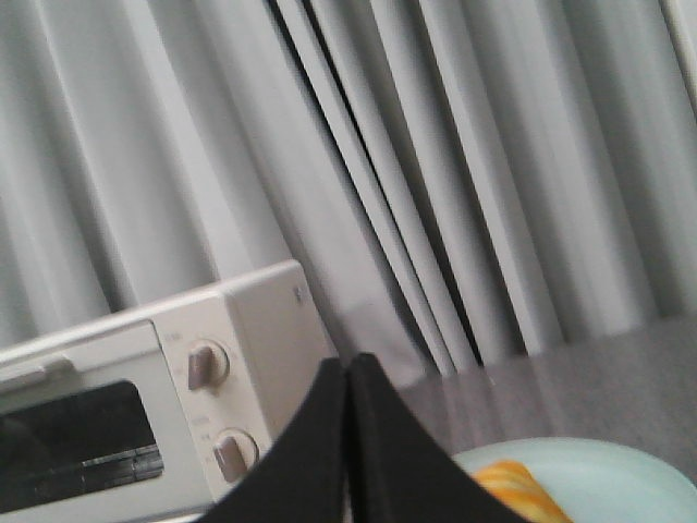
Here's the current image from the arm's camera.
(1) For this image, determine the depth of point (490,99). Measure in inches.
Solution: 27.5
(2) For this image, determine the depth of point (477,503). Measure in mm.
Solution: 63
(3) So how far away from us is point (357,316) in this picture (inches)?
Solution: 29.4
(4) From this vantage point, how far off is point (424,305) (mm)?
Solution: 713
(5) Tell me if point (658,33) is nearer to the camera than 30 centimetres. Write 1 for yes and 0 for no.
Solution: 0
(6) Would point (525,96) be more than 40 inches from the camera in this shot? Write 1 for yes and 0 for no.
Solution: 0
